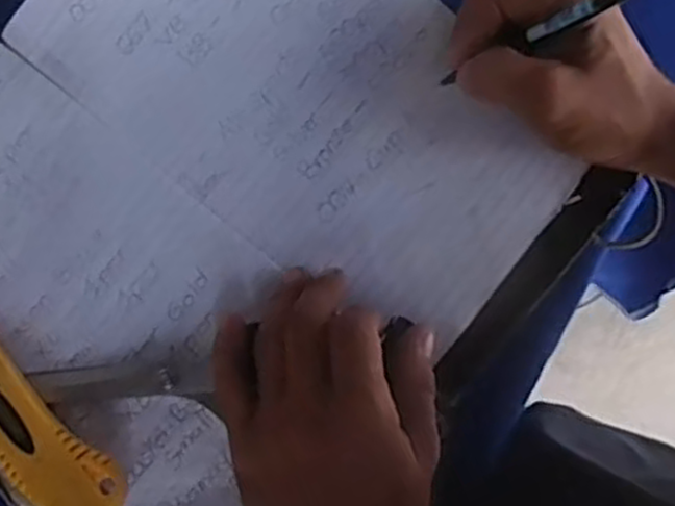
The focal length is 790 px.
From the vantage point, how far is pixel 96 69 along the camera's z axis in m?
0.409

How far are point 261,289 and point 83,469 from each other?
4.77 inches

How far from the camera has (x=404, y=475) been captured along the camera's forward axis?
0.348 m

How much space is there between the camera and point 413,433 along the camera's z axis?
362 millimetres

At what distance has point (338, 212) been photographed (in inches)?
16.40

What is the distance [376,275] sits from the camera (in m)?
0.412

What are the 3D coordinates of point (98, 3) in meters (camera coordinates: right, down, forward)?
(-0.125, -0.130, 0.402)

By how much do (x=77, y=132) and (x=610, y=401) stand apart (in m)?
1.183

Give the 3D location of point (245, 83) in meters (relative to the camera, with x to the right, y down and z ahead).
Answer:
(-0.050, -0.090, 0.419)

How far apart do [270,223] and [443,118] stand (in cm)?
10.7

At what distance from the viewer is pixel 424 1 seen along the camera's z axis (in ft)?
1.410

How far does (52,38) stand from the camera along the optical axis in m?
0.403

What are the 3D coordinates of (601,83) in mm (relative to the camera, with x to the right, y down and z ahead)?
(116, -76, 369)

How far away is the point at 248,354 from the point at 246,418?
0.030 meters

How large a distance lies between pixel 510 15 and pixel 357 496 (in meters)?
0.226

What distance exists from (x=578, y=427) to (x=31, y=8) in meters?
0.402

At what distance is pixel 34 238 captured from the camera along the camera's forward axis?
39.9cm

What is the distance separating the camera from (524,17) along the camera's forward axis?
0.373m
